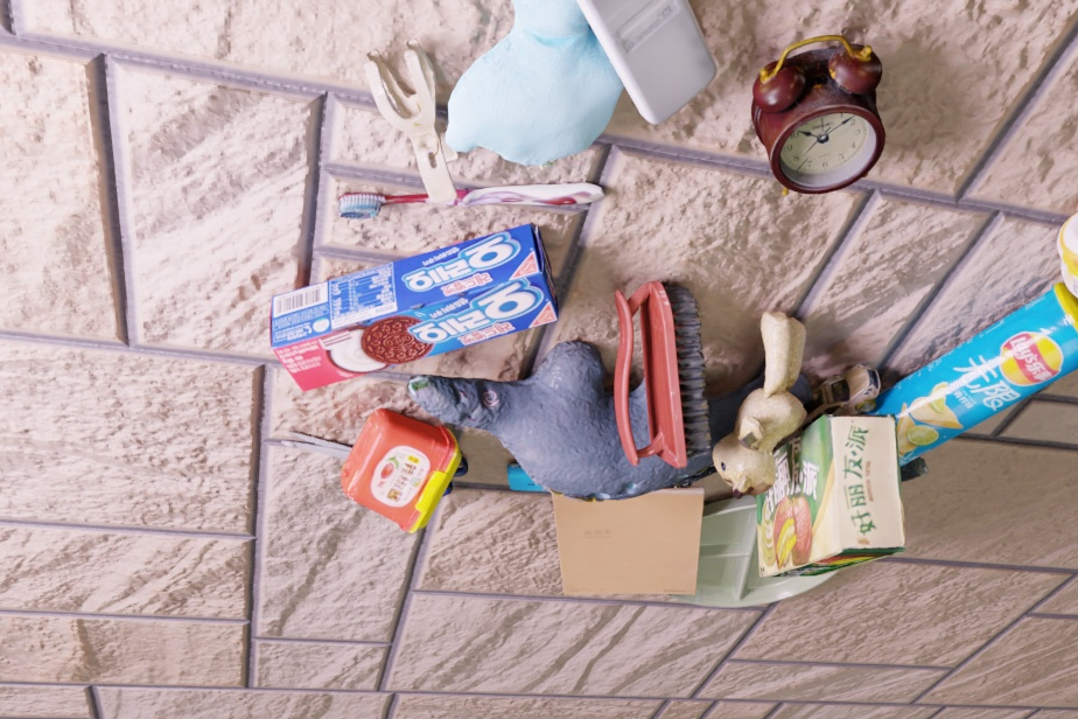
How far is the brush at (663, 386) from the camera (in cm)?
84.9
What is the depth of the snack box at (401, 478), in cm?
94.0
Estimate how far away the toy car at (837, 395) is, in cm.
96.2
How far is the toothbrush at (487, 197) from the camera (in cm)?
75.0
